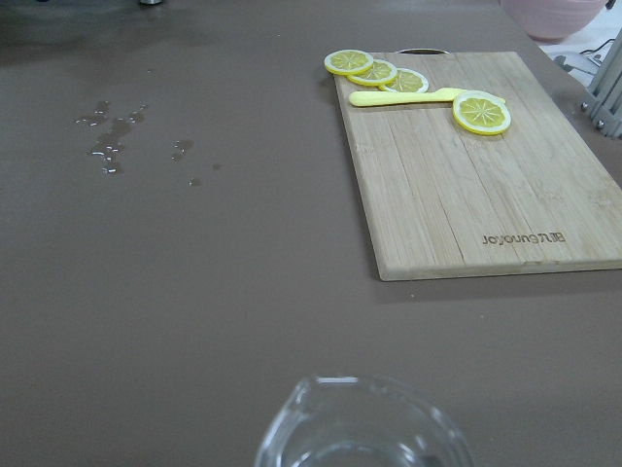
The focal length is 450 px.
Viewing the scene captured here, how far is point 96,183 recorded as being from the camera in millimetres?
407

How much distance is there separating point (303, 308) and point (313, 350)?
0.111ft

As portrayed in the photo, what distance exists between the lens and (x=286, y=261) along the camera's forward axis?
14.15 inches

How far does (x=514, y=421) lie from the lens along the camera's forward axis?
0.285 meters

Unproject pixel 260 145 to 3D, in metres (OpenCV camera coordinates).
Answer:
(-0.052, -0.087, 0.454)

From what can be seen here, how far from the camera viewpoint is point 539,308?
0.342 meters

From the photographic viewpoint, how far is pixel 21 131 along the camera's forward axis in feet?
1.472

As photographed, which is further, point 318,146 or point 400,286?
point 318,146

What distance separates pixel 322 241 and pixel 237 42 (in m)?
0.352

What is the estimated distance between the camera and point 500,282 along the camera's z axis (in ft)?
1.168

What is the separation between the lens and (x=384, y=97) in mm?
474

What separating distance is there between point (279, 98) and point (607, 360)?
1.298 feet

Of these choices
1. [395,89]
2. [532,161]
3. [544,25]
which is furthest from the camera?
[544,25]

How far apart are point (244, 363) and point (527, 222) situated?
0.257 metres

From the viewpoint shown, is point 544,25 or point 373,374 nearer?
point 373,374

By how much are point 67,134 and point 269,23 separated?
0.323 meters

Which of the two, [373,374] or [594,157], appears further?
[594,157]

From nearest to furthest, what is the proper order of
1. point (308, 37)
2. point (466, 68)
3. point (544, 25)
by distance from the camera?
point (466, 68), point (308, 37), point (544, 25)

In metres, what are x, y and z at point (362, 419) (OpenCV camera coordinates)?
(0.029, 0.108, 0.259)

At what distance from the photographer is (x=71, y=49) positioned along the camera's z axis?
56.0 cm

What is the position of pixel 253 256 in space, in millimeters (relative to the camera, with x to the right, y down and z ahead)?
(-47, 20, 362)

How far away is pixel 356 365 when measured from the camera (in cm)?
30.5

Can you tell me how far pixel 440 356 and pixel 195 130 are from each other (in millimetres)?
321
